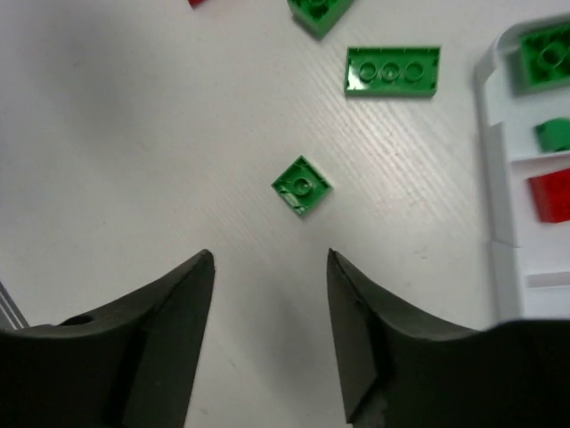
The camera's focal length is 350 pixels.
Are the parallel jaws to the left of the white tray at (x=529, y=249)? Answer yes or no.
Yes
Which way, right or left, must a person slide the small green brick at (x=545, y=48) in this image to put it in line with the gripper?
Left
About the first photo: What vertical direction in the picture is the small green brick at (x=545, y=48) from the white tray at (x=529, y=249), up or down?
Up
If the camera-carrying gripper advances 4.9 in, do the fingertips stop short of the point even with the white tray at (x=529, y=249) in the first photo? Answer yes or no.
No
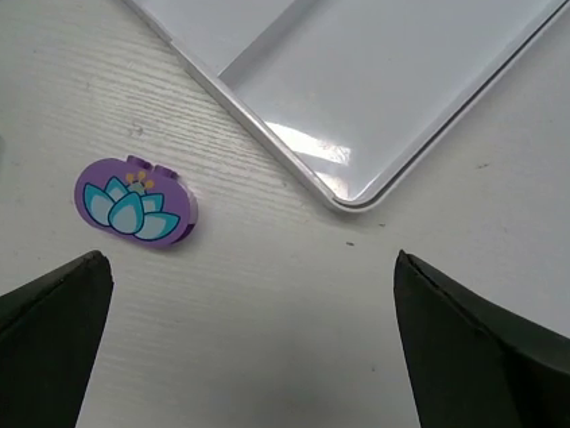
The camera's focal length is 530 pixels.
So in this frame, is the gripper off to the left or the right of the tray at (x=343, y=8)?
Left
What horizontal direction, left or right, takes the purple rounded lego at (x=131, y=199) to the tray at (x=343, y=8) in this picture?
Right
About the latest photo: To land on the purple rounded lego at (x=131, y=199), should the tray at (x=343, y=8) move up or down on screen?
Down
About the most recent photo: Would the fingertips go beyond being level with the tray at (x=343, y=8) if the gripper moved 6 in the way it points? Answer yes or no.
No
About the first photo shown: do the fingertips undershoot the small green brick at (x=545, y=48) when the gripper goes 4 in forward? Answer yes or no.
Yes
